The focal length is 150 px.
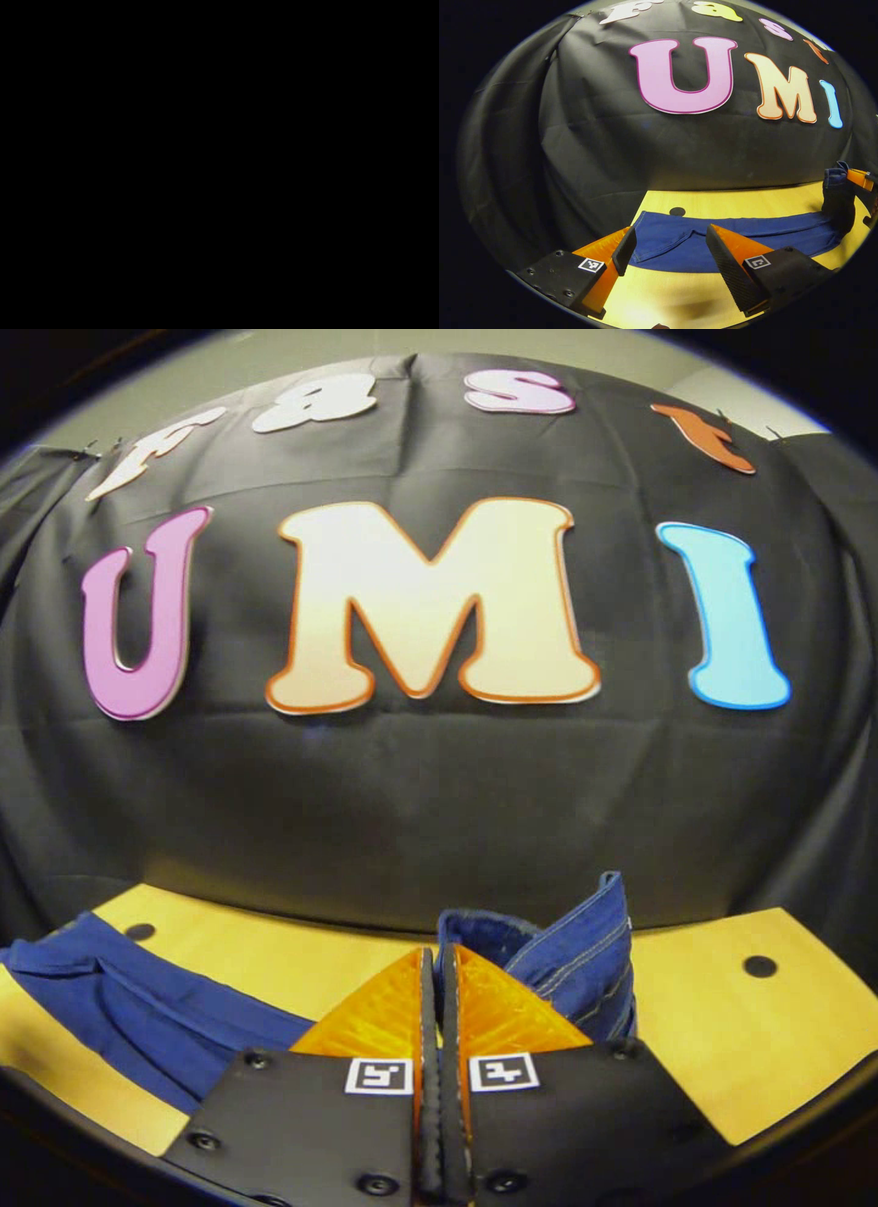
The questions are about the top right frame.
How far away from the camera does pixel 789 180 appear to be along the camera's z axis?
0.427 meters

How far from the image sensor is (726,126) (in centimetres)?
39.2

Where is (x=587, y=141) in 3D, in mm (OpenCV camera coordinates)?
(-262, -95, 492)

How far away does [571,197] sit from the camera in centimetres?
58.0

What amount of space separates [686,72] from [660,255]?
555mm

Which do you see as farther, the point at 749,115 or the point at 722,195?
the point at 722,195

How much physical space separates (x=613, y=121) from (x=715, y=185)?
44.1 cm

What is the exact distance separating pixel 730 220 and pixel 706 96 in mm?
418

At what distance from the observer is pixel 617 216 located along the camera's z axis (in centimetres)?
65.1

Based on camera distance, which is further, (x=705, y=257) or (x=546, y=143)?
(x=546, y=143)

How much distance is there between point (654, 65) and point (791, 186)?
29.99 inches

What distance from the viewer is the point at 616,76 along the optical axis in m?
0.371

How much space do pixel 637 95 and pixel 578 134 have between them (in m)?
0.269

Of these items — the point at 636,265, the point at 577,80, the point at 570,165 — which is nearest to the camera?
the point at 636,265

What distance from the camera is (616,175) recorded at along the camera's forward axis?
55.3 centimetres

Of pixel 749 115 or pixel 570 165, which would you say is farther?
pixel 570 165

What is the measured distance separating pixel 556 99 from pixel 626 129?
1.098 ft

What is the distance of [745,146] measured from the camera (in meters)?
0.410

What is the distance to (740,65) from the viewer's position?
0.949 ft

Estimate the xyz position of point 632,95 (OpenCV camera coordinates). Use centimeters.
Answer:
(-8.1, -23.9, 40.0)

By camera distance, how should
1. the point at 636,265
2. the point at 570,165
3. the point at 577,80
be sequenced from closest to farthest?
the point at 636,265
the point at 577,80
the point at 570,165

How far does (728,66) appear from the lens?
29.5 cm

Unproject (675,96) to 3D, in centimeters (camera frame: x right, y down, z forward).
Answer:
(4.7, -22.2, 37.8)
